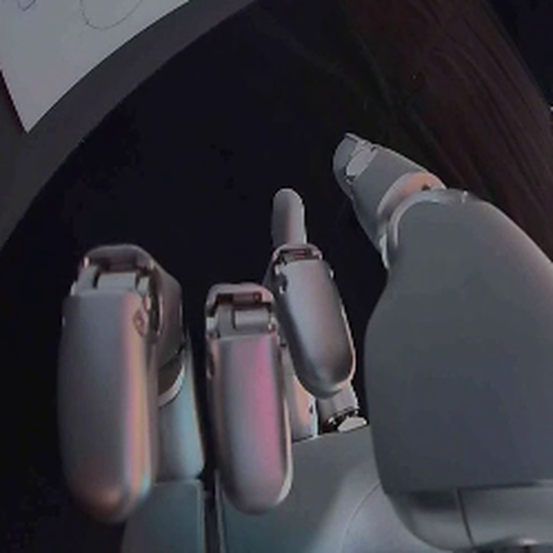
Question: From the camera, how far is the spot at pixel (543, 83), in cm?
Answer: That's 184.7 centimetres.

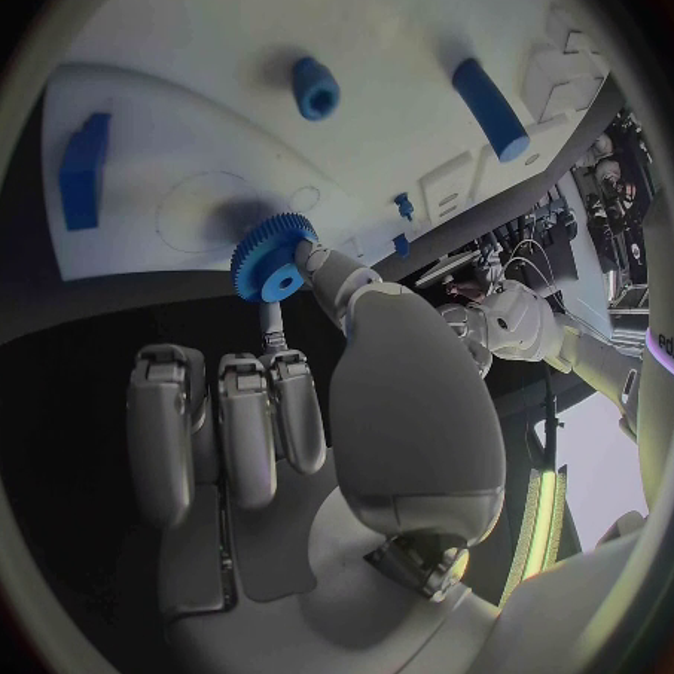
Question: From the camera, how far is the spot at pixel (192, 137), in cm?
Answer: That's 5.1 centimetres.

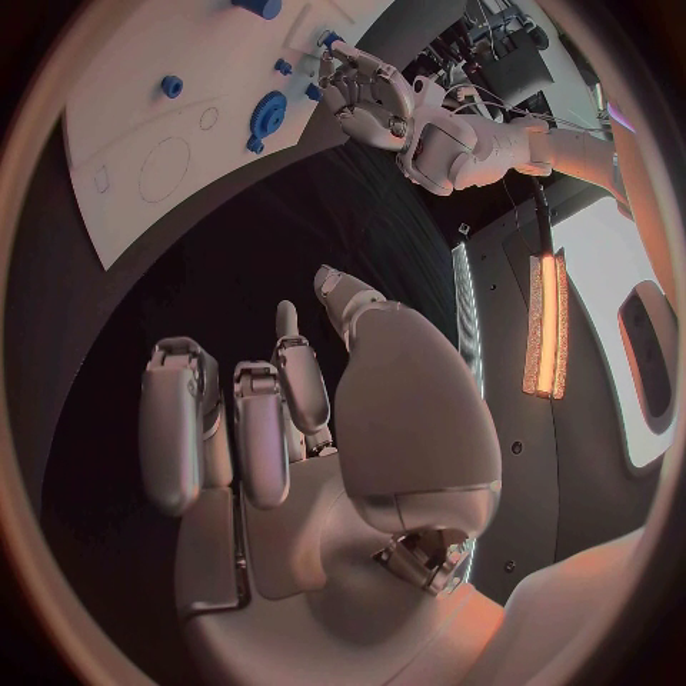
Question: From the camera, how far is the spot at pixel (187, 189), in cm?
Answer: That's 16.9 centimetres.

